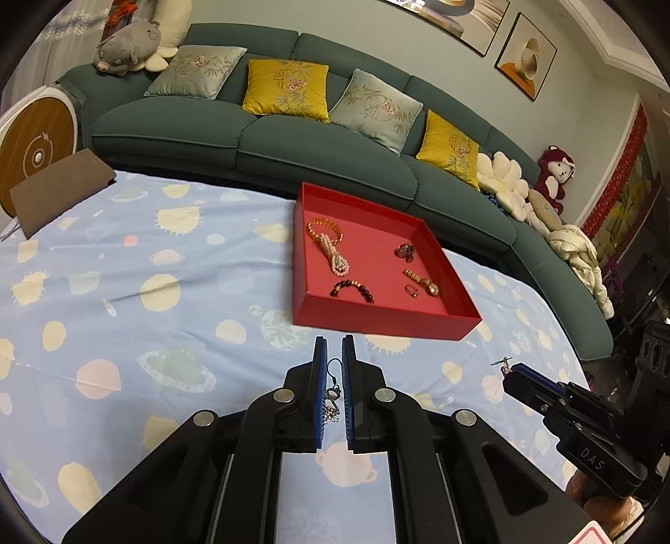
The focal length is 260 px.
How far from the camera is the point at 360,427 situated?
0.223ft

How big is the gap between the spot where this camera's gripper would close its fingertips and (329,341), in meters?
0.131

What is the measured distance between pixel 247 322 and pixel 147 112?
1.032 meters

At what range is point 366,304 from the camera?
24.4cm

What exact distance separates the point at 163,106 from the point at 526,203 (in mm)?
2315

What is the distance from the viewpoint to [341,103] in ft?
3.593

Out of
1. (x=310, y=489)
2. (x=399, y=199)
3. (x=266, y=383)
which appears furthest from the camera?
(x=399, y=199)

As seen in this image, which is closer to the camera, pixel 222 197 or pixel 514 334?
pixel 222 197

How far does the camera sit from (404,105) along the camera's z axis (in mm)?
1100

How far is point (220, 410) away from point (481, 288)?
19.54 inches

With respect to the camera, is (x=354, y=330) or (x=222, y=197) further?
(x=222, y=197)

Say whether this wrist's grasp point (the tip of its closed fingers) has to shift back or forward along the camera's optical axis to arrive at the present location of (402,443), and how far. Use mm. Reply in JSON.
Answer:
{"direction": "back", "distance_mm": 75}

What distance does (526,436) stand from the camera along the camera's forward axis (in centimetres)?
23.9

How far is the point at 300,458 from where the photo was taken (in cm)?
16.6

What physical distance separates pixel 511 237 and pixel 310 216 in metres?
1.217

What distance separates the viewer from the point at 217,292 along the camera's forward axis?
24.9 cm

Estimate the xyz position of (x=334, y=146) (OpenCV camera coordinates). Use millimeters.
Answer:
(-8, -501, 876)

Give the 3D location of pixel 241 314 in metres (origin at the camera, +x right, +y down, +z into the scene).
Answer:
(-0.094, 0.033, 0.243)

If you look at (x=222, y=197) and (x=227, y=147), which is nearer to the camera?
(x=222, y=197)

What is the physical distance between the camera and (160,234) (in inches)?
10.54

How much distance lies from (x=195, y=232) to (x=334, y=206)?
0.753ft

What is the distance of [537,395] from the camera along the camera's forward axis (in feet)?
0.398

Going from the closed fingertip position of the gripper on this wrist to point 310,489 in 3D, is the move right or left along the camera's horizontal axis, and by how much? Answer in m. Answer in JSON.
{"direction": "left", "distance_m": 0.019}

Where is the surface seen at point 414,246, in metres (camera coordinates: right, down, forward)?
(0.149, -0.066, 0.478)

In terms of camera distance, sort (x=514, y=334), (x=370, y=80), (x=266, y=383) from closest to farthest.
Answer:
(x=266, y=383), (x=514, y=334), (x=370, y=80)

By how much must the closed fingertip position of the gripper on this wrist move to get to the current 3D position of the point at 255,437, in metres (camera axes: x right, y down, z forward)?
(-0.022, 0.007, -0.072)

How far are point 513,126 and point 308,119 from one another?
1632mm
